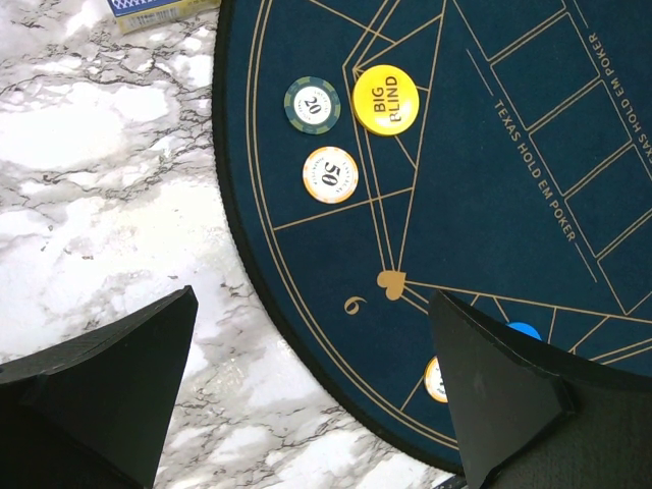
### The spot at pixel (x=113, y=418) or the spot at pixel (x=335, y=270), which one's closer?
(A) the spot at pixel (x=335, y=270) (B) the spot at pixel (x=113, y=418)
B

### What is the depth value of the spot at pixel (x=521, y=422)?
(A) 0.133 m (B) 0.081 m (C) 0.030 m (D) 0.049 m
B

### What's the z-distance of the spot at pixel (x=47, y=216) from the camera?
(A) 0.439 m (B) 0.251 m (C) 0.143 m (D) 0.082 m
B

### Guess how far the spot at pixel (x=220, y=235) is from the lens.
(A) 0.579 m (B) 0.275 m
B

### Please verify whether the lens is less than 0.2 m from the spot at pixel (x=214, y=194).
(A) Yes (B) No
B

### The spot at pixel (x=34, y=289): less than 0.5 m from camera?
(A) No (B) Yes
B

